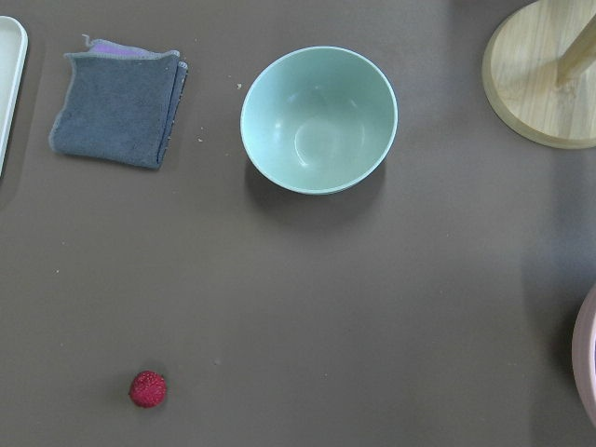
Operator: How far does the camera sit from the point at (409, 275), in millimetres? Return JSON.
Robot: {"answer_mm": 386}
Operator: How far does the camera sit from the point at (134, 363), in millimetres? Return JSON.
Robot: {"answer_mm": 406}
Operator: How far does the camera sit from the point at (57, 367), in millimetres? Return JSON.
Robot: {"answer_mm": 415}
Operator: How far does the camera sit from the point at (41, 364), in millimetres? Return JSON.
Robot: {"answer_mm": 418}
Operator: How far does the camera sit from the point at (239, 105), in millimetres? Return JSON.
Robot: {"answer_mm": 441}
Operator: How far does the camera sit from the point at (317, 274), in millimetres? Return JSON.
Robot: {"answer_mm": 397}
